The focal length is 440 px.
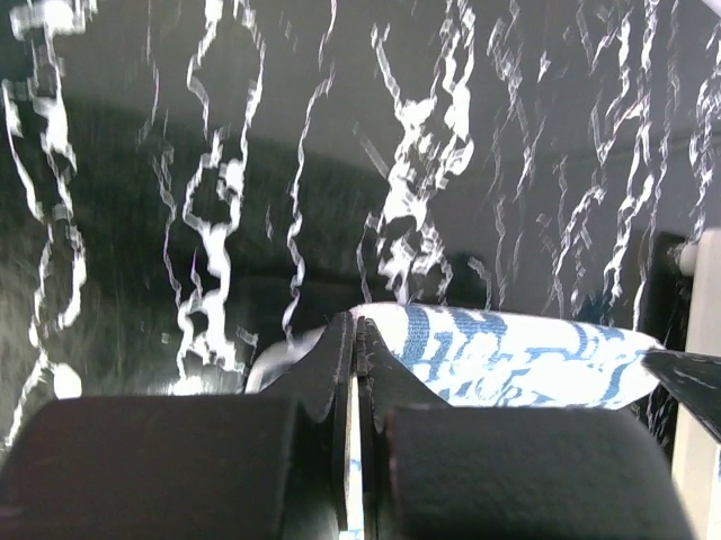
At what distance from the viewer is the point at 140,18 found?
0.556 feet

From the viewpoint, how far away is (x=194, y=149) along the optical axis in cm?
18.3

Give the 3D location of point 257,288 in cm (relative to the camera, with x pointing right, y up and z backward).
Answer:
(-4.8, -0.7, -20.1)

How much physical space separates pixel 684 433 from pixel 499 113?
1.094 feet

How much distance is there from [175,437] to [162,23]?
19.2 centimetres

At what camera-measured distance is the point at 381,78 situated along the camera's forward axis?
0.746 feet

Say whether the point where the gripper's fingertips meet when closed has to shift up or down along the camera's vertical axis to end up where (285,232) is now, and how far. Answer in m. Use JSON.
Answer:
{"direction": "up", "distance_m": 0.039}

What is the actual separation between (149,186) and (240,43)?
0.074 metres

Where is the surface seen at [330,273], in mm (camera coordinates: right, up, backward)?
(-16, 0, -220)

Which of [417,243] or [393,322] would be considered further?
[417,243]

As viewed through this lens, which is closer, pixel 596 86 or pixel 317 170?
pixel 317 170

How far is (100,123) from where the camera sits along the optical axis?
16.5cm

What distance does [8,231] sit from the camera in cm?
15.3

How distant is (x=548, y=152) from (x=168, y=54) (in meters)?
0.241

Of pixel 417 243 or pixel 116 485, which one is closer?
pixel 116 485

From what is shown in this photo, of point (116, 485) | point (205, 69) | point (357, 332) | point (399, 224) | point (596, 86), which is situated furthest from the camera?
point (596, 86)

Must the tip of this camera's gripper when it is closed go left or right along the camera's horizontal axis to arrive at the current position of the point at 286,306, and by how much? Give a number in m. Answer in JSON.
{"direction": "left", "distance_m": 0.034}

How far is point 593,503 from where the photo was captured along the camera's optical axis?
0.099 feet

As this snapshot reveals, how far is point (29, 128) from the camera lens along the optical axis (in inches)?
6.07

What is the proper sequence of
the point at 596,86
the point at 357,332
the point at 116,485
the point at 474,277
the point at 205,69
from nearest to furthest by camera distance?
the point at 116,485 → the point at 357,332 → the point at 205,69 → the point at 474,277 → the point at 596,86

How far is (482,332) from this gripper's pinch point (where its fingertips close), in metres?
0.061

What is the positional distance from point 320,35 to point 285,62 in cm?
2.4

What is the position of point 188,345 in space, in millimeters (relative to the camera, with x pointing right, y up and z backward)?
(-74, -31, -187)

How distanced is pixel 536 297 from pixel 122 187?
0.848ft

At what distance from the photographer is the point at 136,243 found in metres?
0.174

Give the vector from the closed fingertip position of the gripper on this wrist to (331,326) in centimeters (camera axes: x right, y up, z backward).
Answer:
(-0.7, 0.4, 2.0)

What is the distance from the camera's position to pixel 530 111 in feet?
0.946
